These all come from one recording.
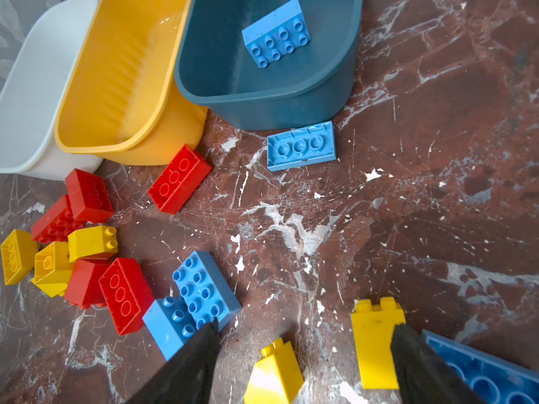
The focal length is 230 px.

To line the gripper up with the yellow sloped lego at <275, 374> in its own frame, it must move 76 millimeters down.
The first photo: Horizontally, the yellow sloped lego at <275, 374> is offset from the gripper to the left.
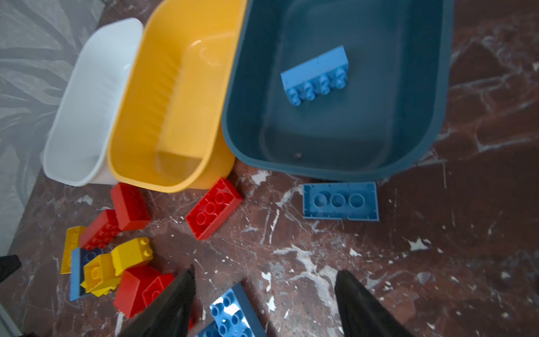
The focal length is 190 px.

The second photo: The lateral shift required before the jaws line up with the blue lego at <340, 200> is 76 millimeters to the right.
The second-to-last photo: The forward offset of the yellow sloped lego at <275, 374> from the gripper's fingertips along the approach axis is 26 millimeters.
